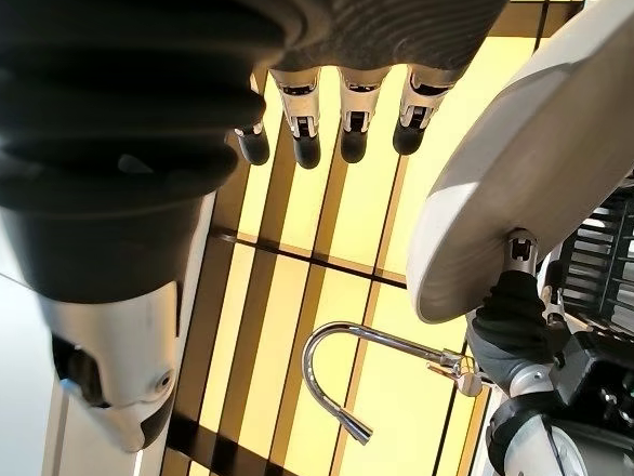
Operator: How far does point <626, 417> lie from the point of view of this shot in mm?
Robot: 159 mm
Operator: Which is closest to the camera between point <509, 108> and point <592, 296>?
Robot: point <509, 108>
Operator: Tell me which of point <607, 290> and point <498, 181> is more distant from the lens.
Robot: point <607, 290>
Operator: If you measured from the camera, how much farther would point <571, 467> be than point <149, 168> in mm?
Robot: 84 mm
